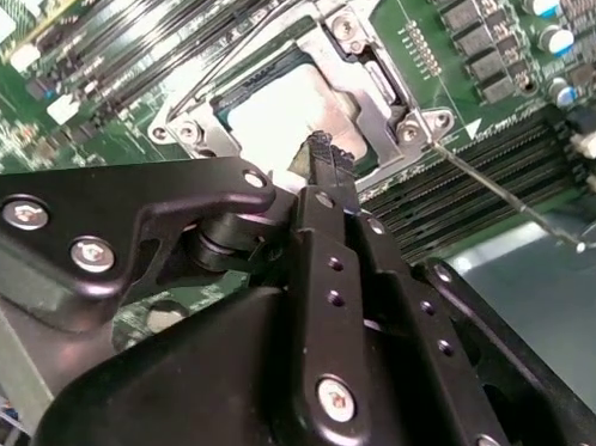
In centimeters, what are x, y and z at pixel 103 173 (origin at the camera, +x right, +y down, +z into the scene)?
(-3.6, -0.9, 8.6)

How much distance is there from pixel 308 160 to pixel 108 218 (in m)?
0.08

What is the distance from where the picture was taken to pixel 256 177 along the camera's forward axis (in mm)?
114

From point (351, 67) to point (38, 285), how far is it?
125 mm

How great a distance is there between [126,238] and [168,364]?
0.89 inches

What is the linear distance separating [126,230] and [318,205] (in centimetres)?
5.1

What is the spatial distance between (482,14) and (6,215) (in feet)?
0.51

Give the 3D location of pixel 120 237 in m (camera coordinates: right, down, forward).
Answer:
(-0.028, 0.002, 0.075)

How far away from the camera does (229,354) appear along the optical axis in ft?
0.23

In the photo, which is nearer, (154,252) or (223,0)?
(154,252)

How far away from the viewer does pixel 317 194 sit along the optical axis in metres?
0.12

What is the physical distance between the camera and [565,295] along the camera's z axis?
17.8 cm

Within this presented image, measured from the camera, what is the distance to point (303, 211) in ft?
0.36

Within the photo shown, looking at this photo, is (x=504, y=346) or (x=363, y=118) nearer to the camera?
(x=504, y=346)

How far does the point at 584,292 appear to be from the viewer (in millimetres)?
174

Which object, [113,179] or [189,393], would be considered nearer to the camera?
[189,393]

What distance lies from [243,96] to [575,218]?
0.14m

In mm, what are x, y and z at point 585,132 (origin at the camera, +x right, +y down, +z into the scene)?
(98, -31, 162)

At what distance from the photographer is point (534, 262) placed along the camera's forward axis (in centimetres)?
19.6

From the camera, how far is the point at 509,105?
0.579ft

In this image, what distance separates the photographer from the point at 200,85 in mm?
171

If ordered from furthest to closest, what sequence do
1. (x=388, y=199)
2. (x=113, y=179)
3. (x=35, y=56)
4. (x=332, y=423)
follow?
(x=388, y=199) → (x=35, y=56) → (x=113, y=179) → (x=332, y=423)

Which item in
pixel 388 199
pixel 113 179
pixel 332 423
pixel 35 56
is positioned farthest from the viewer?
pixel 388 199
